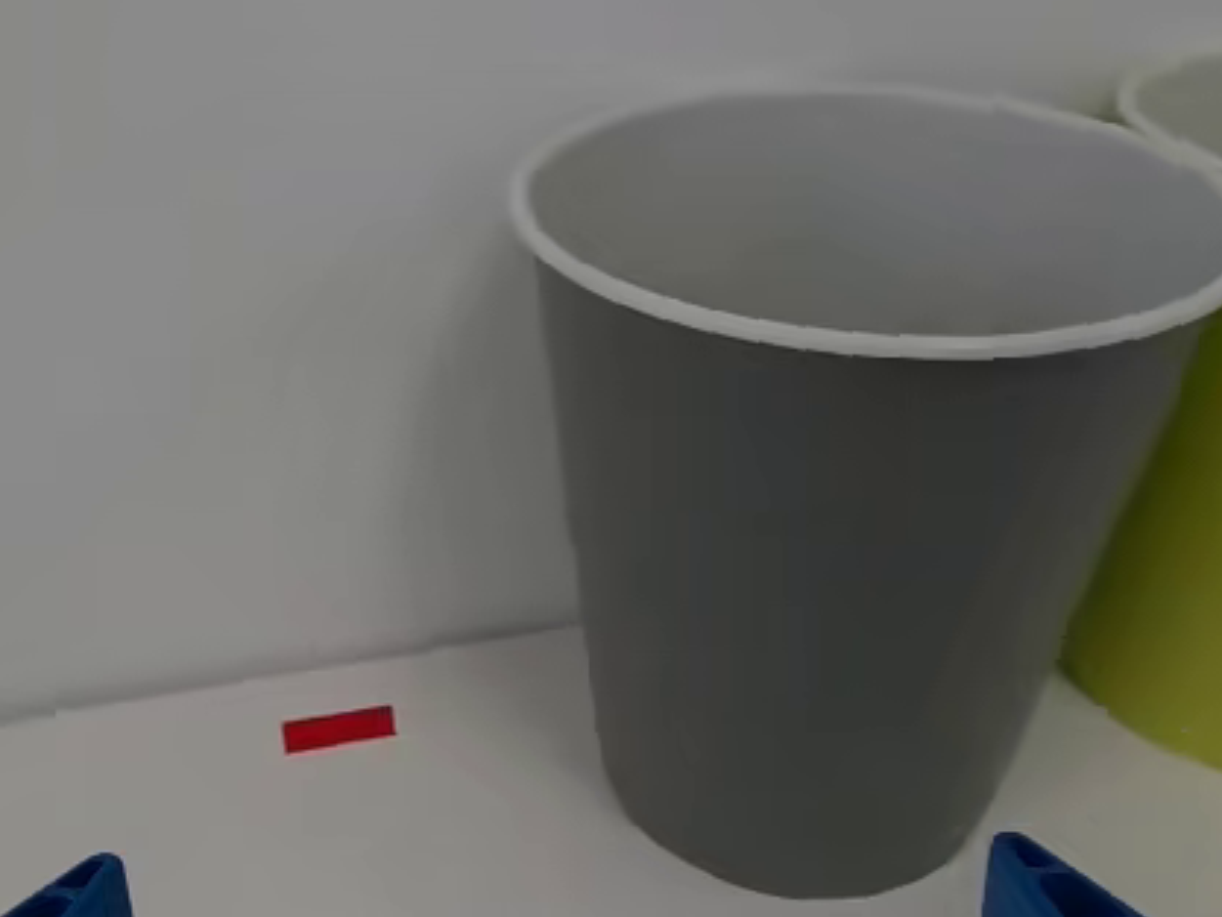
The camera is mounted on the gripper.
The gray bin measures 0.173 m across.
The z-distance from the camera to the gray bin is 0.300 m.
The actual length of the gray bin is close to 0.263 m.
